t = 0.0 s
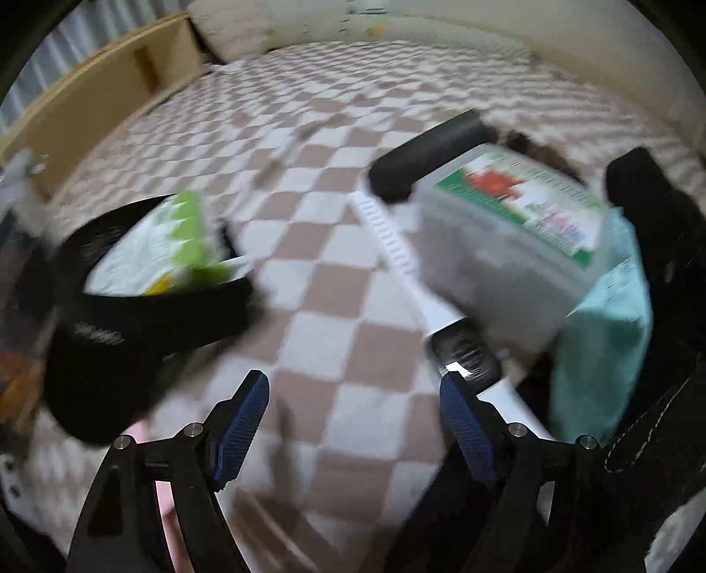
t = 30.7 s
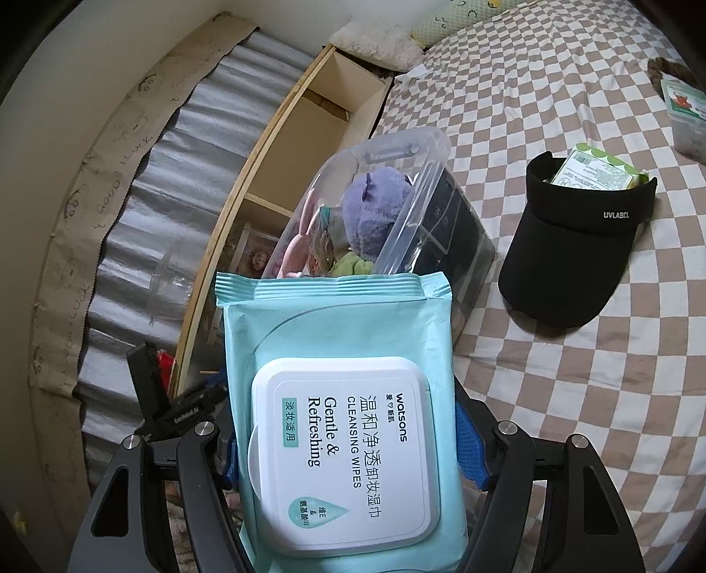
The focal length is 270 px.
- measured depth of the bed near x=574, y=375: 0.208 metres
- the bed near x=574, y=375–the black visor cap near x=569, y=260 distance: 0.119 metres
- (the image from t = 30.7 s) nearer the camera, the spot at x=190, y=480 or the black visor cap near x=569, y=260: The spot at x=190, y=480
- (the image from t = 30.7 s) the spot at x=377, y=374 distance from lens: 0.087 metres
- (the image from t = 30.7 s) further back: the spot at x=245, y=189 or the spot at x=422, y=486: The spot at x=245, y=189
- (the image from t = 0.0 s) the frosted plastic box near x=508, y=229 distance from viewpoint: 0.092 metres
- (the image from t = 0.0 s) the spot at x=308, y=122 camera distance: 0.271 metres
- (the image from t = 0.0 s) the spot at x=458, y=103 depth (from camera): 0.277 metres
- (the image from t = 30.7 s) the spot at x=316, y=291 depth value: 0.098 metres
